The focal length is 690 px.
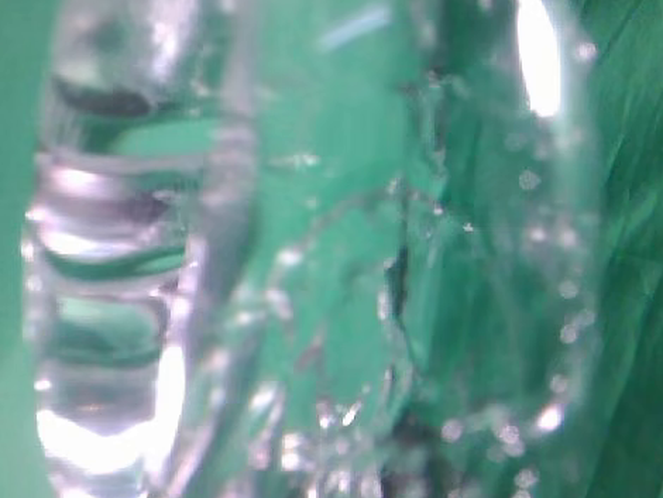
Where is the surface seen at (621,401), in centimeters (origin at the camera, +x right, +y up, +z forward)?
(15.6, -8.2, 38.7)

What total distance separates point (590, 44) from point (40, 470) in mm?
337

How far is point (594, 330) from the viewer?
390 millimetres

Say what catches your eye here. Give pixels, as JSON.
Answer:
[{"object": "bottle", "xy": [308, 282]}]

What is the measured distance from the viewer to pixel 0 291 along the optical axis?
0.181 metres

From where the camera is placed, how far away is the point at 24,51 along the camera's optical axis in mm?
171

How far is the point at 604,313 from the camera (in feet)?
1.283

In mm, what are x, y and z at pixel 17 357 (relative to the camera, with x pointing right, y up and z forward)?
(-89, -31, 193)

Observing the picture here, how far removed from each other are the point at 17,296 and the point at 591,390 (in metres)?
0.312

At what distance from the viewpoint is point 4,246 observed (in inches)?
7.03

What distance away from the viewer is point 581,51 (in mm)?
382

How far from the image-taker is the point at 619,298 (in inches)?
15.43

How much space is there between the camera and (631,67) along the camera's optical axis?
0.382 metres
